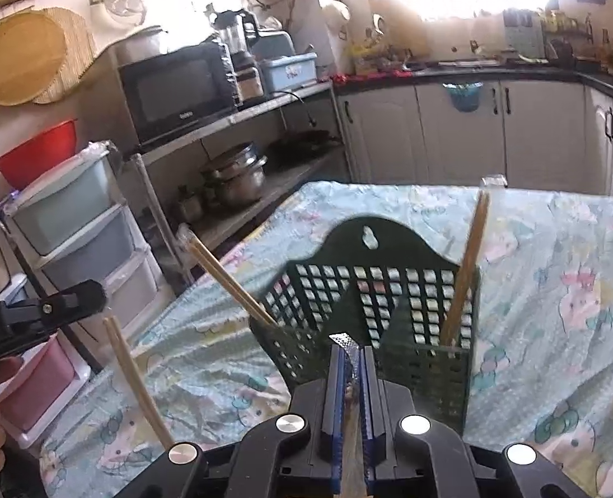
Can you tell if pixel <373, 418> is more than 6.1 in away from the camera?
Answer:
no
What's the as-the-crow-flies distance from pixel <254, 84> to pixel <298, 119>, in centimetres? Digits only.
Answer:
66.6
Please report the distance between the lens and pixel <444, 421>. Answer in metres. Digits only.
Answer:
0.244
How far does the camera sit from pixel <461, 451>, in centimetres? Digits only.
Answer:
5.9
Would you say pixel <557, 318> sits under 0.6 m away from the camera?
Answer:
yes
